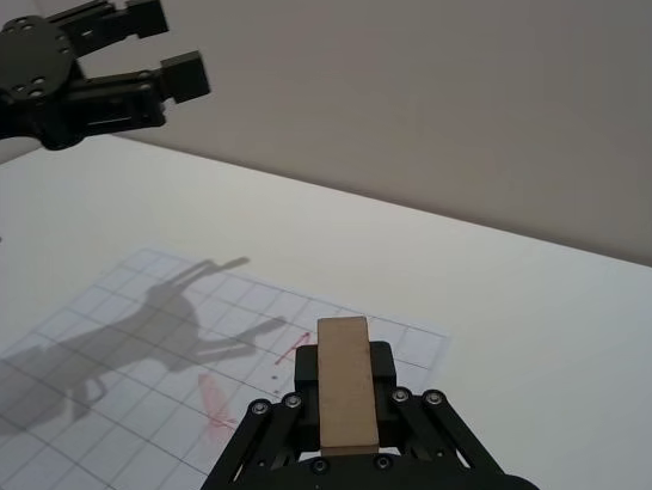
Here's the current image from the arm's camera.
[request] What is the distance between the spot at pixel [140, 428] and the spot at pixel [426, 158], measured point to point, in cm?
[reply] 30.9 cm
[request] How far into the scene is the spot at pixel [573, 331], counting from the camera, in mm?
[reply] 319 mm
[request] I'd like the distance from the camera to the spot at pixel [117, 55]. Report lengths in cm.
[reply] 56.5 cm
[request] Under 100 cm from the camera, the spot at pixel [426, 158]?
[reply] yes
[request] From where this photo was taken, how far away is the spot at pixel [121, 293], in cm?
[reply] 39.2 cm
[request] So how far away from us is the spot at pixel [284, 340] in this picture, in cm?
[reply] 33.7 cm
